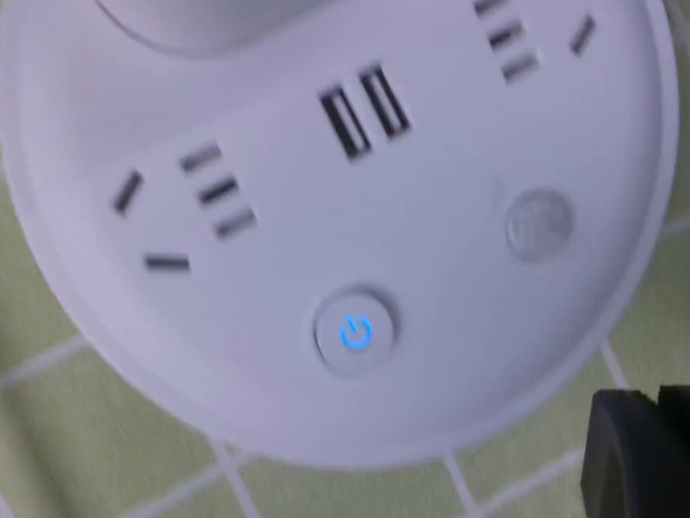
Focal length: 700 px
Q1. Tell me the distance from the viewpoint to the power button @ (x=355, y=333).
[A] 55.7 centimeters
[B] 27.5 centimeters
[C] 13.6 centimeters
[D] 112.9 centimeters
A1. C

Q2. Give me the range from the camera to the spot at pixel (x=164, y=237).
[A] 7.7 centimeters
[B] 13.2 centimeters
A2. B

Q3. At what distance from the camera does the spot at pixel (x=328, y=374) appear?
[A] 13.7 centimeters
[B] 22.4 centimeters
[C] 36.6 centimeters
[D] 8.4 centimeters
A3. A

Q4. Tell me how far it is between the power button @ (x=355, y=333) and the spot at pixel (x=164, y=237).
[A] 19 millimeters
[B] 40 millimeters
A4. B

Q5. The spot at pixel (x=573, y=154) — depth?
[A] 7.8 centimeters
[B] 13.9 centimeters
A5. B

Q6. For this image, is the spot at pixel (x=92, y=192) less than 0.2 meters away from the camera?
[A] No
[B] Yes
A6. B

